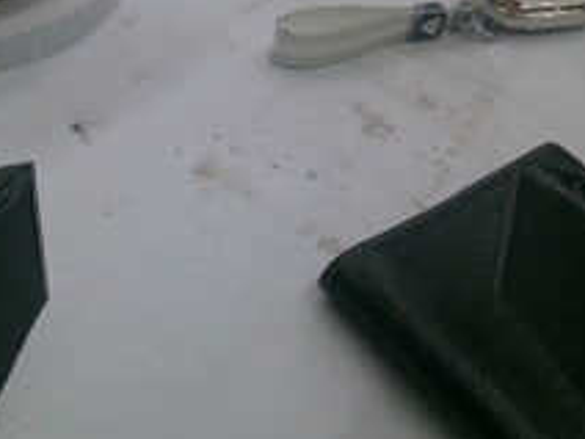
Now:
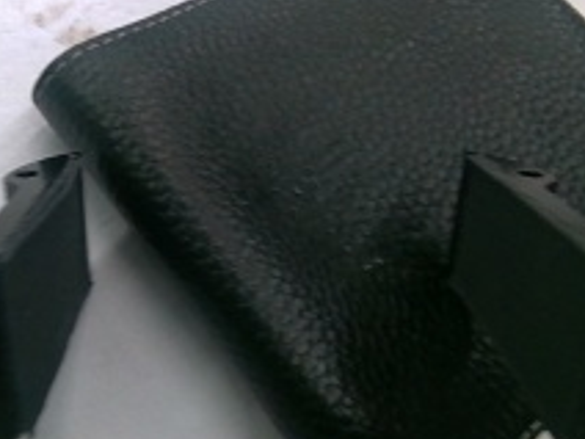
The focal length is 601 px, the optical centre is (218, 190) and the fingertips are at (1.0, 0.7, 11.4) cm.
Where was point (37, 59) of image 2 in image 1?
[307, 257]
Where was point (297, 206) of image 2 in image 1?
[501, 347]
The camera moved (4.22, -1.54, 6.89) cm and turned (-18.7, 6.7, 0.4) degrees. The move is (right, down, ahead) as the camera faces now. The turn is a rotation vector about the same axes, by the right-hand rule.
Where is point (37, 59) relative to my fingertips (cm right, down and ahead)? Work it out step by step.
In image 1: (307, 257)
Lens distortion: small
Without the rotation = (307, 257) rotated by (18.7, -6.7, -0.4) degrees = (236, 58)
Disparity in x = 236 - 37 = 199 px
Pixels from centre = 236 - 218 = 18 px
Depth = (focal length * move right - pixels from centre * move ahead) / disparity = (601 * 4.22 - 18 * 6.89) / 199 = (2536.22 - 124.02) / 199 = 2412.2 / 199 = 12.1 cm
Right of the camera = (x - centre x) * depth / focal length = (37 - 218) * 12.1 / 601 = -3.6 cm
Down from the camera = (y - centre y) * depth / focal length = (59 - 190) * 12.1 / 601 = -2.6 cm
Offset = (right, down, depth) - fingertips = (-3.6, -2.6, 12.1) - (1.0, 0.7, 11.4) = (-4.6, -3.3, 0.7) cm
Is that point where the fingertips would close? no
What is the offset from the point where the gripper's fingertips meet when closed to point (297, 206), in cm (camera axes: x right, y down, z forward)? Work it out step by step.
In image 1: (501, 347)
Lens distortion: small
Without the rotation = (501, 347) rotated by (18.7, -6.7, -0.4) degrees = (413, 143)
Disparity in x = 413 - 297 = 116 px
Pixels from centre = 413 - 218 = 195 px
Depth = (focal length * move right - pixels from centre * move ahead) / disparity = (601 * 4.22 - 195 * 6.89) / 116 = (2536.22 - 1343.55) / 116 = 1192.67 / 116 = 10.3 cm
Right of the camera = (x - centre x) * depth / focal length = (297 - 218) * 10.3 / 601 = 1.4 cm
Down from the camera = (y - centre y) * depth / focal length = (206 - 190) * 10.3 / 601 = 0.3 cm
Offset = (right, down, depth) - fingertips = (1.4, 0.3, 10.3) - (1.0, 0.7, 11.4) = (0.4, -0.4, -1.1) cm
Is that point where the fingertips would close? yes
